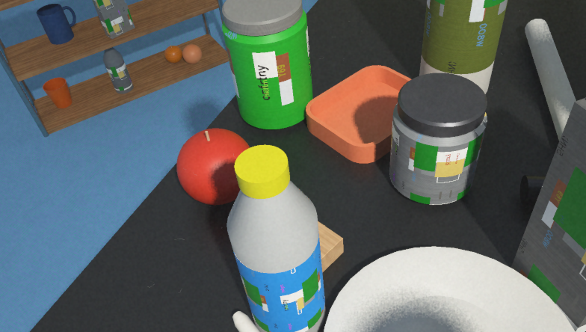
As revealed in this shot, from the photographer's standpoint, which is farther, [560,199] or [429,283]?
[429,283]

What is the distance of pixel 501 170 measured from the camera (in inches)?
18.93

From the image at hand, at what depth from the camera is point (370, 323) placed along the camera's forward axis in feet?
1.237

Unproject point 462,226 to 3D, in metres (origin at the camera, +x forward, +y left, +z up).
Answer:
(0.440, -0.146, -0.053)

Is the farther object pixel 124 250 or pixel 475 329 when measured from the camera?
pixel 124 250

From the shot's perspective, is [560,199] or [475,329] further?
[475,329]

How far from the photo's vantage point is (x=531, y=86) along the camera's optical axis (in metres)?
0.564

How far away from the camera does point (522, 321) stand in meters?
0.366

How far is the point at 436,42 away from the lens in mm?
516

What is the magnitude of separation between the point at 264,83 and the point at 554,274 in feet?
0.981

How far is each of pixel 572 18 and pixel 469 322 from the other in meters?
0.468

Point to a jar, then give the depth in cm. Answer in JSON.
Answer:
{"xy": [268, 54], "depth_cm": 47.7}

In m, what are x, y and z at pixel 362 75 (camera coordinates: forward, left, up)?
(0.576, -0.078, 0.102)

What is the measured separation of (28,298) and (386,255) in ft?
3.914

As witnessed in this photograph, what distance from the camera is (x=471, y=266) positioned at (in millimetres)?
397

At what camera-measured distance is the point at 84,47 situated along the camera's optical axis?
1690mm

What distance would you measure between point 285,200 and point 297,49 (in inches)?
9.45

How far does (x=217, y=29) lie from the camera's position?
7.130 ft

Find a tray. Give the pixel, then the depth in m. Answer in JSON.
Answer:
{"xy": [358, 114], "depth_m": 0.553}

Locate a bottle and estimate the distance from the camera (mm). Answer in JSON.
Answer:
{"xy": [276, 247], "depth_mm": 295}
